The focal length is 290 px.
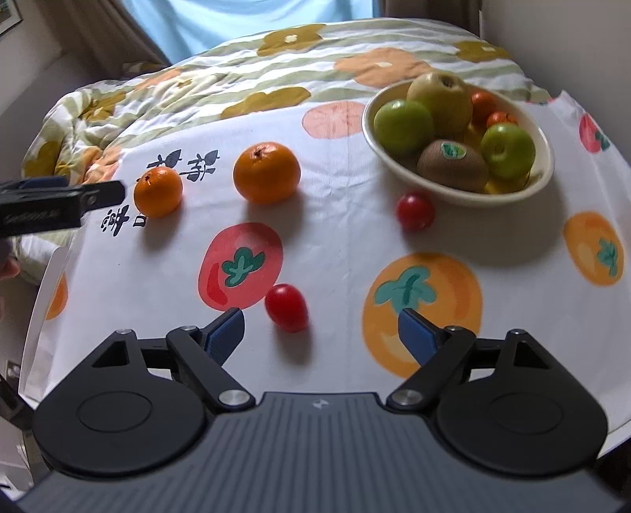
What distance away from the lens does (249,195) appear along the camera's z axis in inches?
9.92

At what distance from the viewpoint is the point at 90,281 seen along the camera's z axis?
10.29 inches

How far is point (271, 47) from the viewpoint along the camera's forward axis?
958 mm

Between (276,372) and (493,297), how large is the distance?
16.8cm

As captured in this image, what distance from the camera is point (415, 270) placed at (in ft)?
0.703

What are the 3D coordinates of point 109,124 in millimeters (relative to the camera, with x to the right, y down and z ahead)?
(-796, -450, 837)

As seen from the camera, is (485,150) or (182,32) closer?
(485,150)

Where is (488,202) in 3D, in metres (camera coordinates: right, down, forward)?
(0.129, -0.031, 0.196)

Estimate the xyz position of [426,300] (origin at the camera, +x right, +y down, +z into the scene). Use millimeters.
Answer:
(77, 41, 200)

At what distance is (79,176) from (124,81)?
0.702m

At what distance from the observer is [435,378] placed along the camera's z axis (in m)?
0.064

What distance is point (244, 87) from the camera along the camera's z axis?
0.818m

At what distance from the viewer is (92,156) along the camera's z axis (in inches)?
30.66

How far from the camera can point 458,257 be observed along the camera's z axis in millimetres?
214

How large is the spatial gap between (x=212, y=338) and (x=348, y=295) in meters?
0.131

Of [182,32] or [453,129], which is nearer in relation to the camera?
[453,129]

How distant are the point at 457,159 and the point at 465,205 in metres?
0.038

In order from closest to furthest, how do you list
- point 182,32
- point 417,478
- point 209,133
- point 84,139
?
point 417,478, point 209,133, point 84,139, point 182,32

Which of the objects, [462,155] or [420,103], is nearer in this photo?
[462,155]

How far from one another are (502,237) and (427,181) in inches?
3.27

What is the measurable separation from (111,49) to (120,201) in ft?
5.784

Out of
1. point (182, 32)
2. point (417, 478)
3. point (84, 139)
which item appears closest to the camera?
point (417, 478)

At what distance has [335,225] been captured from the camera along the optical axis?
24.8 cm
